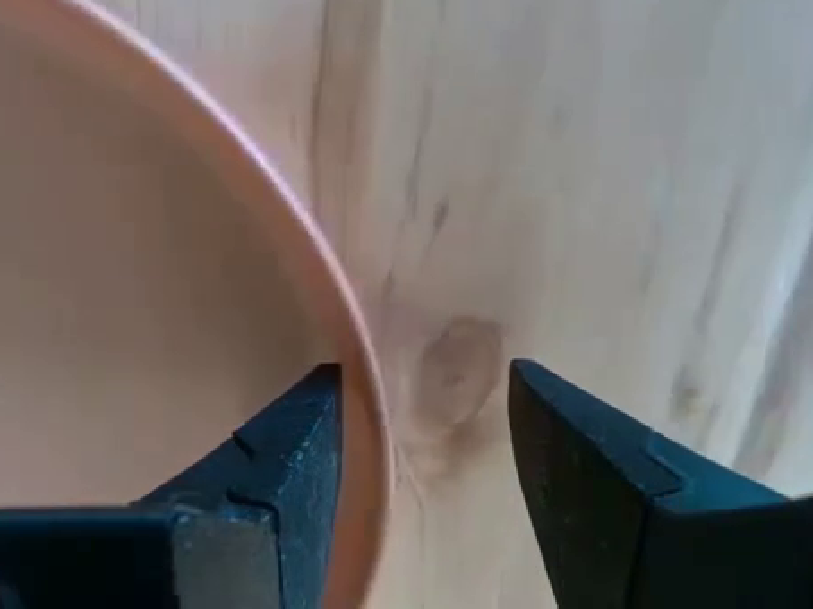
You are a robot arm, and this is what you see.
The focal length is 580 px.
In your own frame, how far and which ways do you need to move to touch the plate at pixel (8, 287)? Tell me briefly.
It needs 0.081 metres left, 0.017 metres up and 0.008 metres forward.
